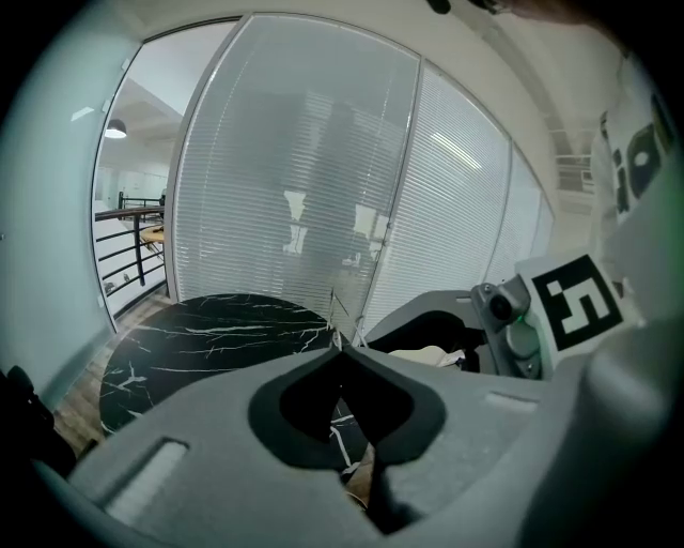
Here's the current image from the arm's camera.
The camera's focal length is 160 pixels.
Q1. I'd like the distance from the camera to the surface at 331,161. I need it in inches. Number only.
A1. 25.7

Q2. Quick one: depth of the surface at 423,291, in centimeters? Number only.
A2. 100.7

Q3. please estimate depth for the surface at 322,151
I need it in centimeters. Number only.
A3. 62.8

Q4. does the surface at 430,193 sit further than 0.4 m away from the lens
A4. Yes.

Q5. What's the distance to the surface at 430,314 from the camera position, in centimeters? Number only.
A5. 13.0

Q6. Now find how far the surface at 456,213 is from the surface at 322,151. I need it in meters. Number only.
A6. 0.889

